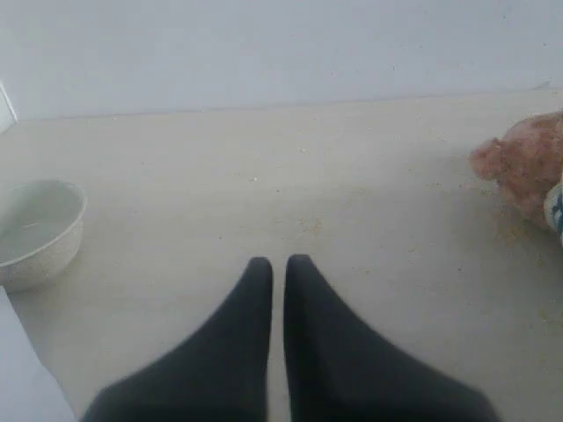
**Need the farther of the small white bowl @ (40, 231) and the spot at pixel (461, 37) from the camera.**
The spot at pixel (461, 37).

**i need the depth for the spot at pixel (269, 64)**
670 mm.

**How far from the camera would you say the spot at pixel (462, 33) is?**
647 mm.

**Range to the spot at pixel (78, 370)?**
311 mm.

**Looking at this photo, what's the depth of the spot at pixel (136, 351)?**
321 mm.

